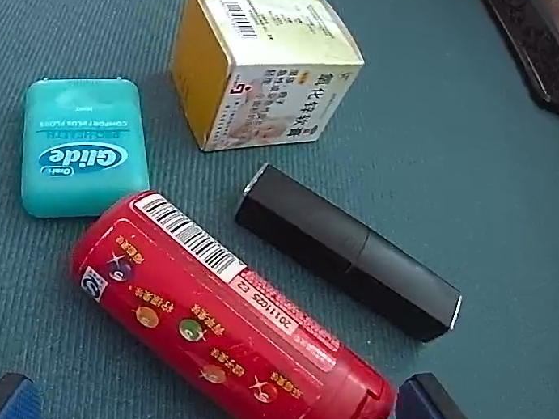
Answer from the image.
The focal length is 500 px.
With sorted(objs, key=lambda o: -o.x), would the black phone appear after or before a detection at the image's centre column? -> Before
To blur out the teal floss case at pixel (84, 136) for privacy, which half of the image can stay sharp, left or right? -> Right
